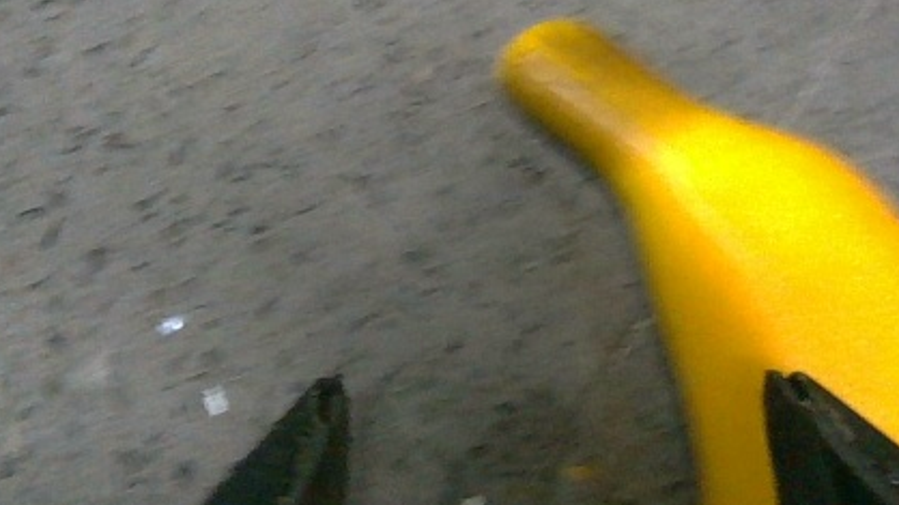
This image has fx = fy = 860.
### If we only count the gripper's forward direction, how far is the banana at (798, 301) from the fingertips, in centimeters?
1.5 centimetres forward.

### You're looking through the wrist camera. How would you move to aim straight at the banana at (798, 301), in centimeters?
Shift 3.7 centimetres to the right and 0.2 centimetres up.

